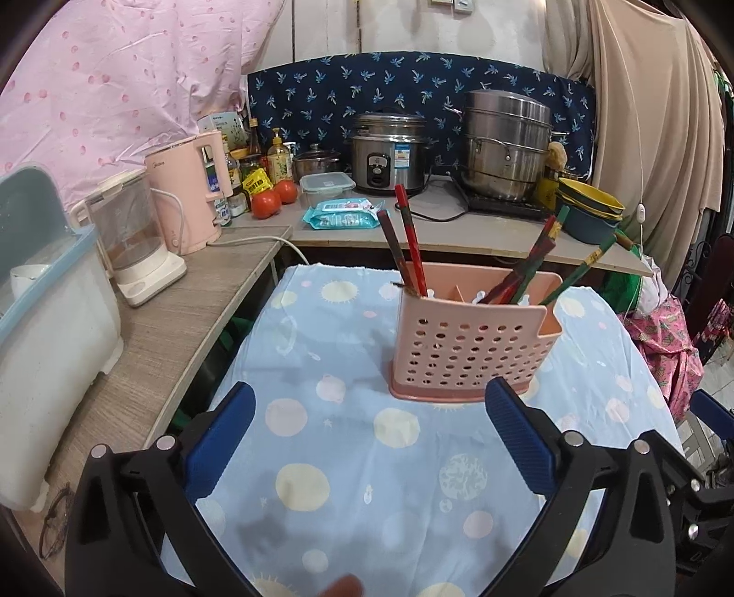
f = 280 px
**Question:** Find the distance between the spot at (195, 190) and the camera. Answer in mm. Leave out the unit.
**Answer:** 469

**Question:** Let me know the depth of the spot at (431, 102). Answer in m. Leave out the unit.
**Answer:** 0.846

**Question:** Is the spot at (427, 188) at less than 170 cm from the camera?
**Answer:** Yes

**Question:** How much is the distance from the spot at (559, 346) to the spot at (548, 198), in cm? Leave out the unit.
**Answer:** 66.7

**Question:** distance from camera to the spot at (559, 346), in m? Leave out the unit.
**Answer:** 0.362

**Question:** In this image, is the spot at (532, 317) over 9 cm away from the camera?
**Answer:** Yes

